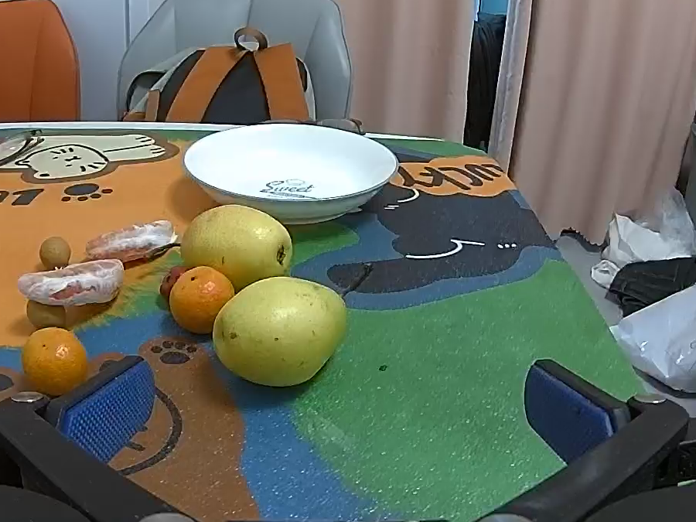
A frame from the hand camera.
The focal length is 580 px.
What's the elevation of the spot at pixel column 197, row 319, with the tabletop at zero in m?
0.017
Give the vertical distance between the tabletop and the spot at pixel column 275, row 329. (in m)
0.047
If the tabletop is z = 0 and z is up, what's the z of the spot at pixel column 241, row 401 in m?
0.000
